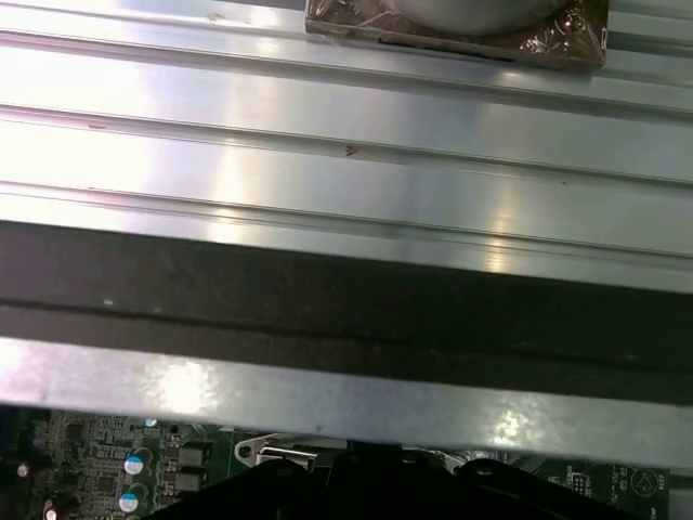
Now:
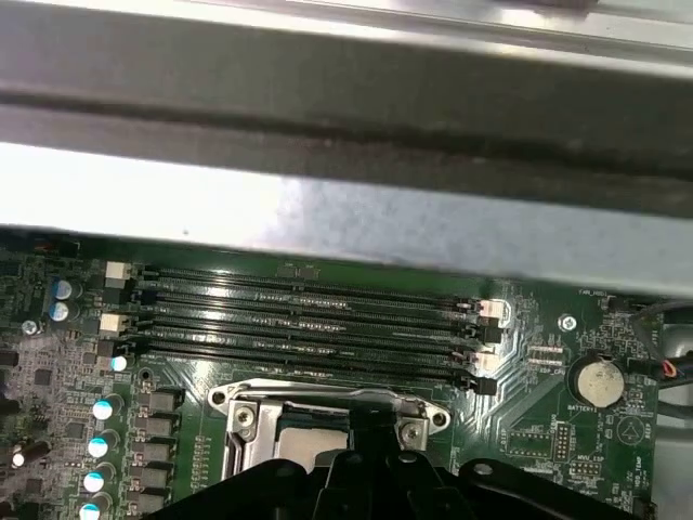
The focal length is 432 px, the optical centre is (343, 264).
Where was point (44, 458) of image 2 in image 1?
[75, 513]
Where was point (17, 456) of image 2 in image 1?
[50, 512]
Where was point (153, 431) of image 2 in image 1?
[182, 484]
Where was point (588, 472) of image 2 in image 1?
out of view
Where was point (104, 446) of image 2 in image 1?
[135, 502]
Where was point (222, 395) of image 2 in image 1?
[248, 449]
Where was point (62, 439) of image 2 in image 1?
[92, 492]
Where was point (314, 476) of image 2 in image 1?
on the gripper
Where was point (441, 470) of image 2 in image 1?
on the gripper
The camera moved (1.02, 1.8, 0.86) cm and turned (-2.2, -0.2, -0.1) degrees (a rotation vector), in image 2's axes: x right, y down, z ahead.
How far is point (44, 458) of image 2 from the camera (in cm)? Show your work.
Match in image 1: (75, 513)
Lens distortion: small
With the camera's turn undone = (75, 513) rotated by (2.2, 0.2, 0.1) degrees = (82, 490)
Parallax in x = 82 - 44 = 38 px
Pixels from centre = 82 - 343 = -261 px
Depth = (focal length × move right - pixels from centre × move ahead) / parallax = (432 × 1.02 - (-261) × 0.86) / 38 = (440.64 - (-224.46)) / 38 = 665.1 / 38 = 17.5 cm
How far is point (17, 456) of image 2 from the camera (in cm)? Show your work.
Match in image 1: (50, 512)
Lens distortion: small
With the camera's turn undone = (50, 512) rotated by (2.2, 0.2, 0.1) degrees = (58, 489)
Parallax in x = 58 - 17 = 41 px
Pixels from centre = 58 - 343 = -285 px
Depth = (focal length × move right - pixels from centre × move ahead) / parallax = (432 × 1.02 - (-285) × 0.86) / 41 = (440.64 - (-245.1)) / 41 = 685.74 / 41 = 16.7 cm
